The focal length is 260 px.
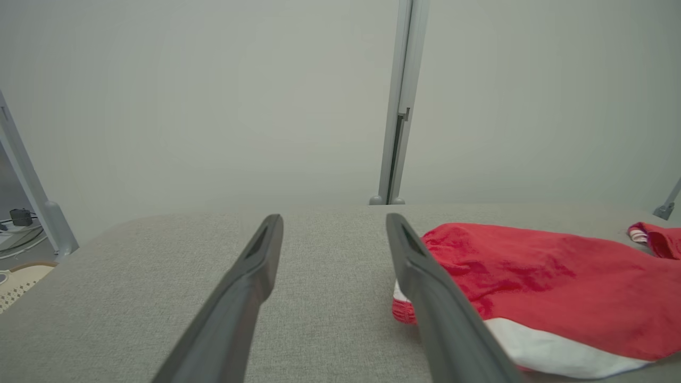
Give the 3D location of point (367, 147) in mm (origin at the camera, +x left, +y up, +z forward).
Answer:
(-76, 158, 752)

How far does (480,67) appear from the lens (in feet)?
2.180

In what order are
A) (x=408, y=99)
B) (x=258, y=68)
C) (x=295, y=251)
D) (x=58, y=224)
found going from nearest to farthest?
(x=295, y=251)
(x=258, y=68)
(x=408, y=99)
(x=58, y=224)

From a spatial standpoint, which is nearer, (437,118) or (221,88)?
(221,88)

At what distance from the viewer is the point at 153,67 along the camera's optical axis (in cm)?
61.0

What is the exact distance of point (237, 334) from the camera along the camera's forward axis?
0.062 metres

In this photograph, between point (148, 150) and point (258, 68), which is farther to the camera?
point (148, 150)

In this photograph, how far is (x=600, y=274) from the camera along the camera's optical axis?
0.822 feet

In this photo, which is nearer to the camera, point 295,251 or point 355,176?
point 295,251

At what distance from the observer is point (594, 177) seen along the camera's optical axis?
0.833m

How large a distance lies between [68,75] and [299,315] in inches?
32.24

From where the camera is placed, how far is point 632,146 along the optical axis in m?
0.788

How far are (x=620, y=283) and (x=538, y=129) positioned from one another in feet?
2.161

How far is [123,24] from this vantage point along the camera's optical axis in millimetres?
563

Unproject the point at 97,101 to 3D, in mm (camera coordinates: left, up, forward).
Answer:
(609, 252, 628)

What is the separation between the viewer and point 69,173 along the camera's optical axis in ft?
2.299

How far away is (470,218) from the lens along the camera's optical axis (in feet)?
1.453

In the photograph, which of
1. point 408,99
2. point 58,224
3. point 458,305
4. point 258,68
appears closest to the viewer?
point 458,305

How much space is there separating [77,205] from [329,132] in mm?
778

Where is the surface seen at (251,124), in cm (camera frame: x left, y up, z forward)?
(23.6, 20.8, 69.3)

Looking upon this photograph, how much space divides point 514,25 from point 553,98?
0.771 ft

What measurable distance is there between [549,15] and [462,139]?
1.154ft

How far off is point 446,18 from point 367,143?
0.349 meters
